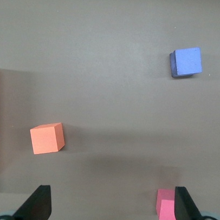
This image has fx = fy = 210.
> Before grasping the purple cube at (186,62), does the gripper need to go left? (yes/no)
no
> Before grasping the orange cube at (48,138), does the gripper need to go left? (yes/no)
yes
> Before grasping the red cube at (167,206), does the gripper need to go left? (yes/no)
no
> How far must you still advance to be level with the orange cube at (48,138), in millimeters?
about 333 mm
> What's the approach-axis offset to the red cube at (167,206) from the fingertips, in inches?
about 13.4 in
